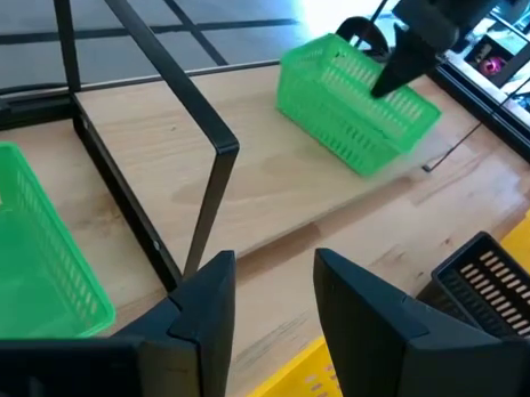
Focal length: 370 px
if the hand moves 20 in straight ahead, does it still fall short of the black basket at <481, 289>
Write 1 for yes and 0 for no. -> 0
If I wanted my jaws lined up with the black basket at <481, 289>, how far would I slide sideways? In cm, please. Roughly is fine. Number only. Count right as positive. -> +24
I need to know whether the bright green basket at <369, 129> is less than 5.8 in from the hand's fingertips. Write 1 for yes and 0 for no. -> 0
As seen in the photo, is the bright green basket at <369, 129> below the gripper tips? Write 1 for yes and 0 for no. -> 0
